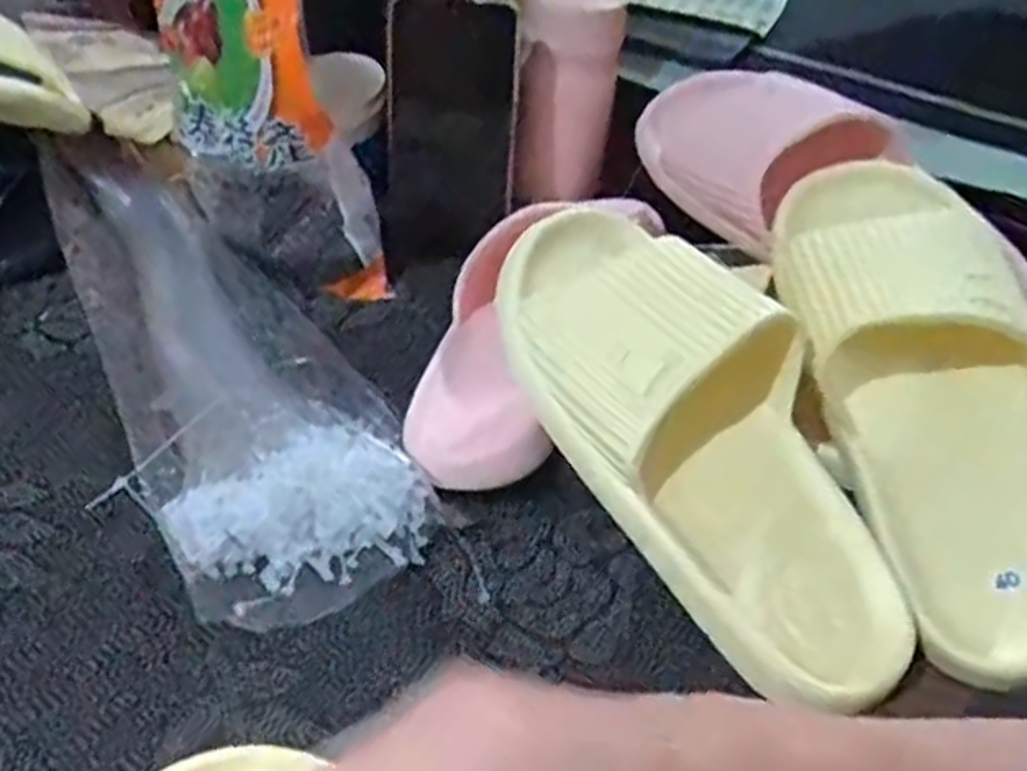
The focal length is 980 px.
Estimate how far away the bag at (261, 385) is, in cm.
54.7
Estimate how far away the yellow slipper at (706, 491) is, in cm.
44.0
